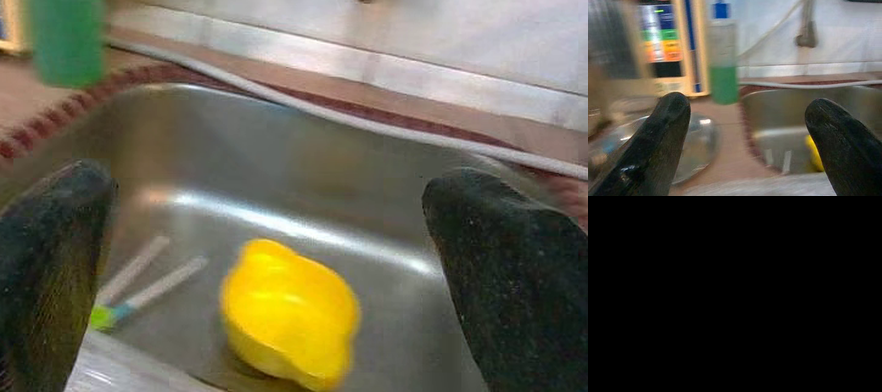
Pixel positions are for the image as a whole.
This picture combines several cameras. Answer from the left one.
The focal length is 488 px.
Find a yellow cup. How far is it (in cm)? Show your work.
Pixel: (289, 311)
Endpoints: (263, 371), (317, 262)
Size in pixels = sqrt((317 - 263)**2 + (371 - 262)**2) = 122 px
Physical size ~ 10.4 cm
Depth = focal length * physical size / size in pixels = 488 * 10.4 / 122 = 41.6 cm
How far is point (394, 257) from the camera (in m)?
0.50
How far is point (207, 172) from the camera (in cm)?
52.8
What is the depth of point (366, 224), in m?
0.50
